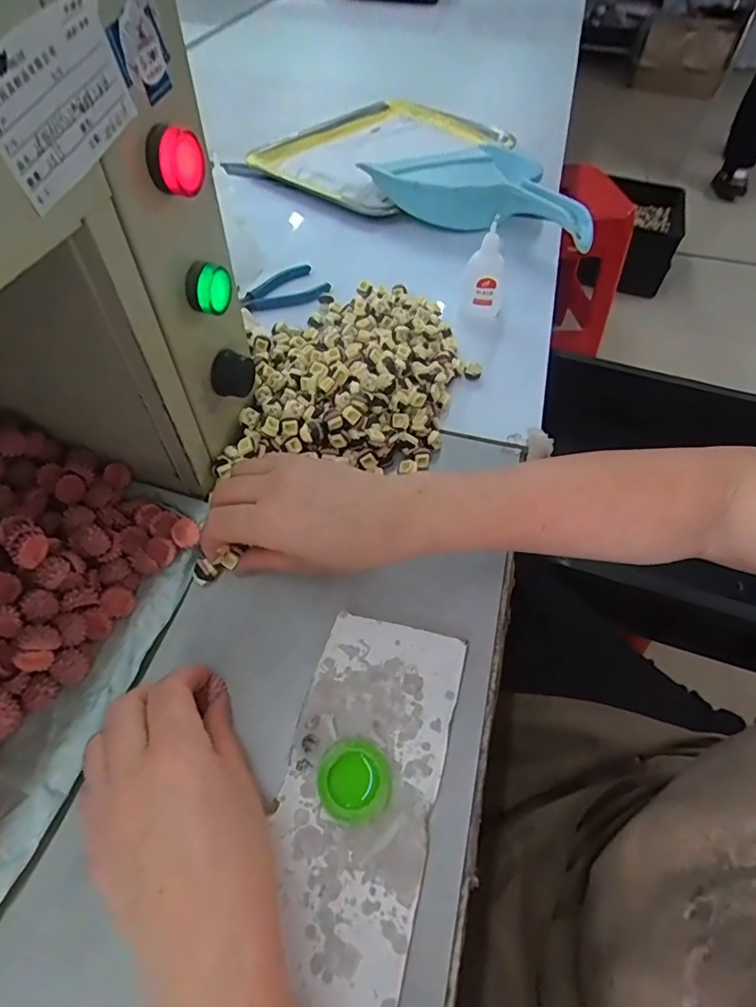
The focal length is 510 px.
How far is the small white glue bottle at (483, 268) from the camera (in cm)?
48.4
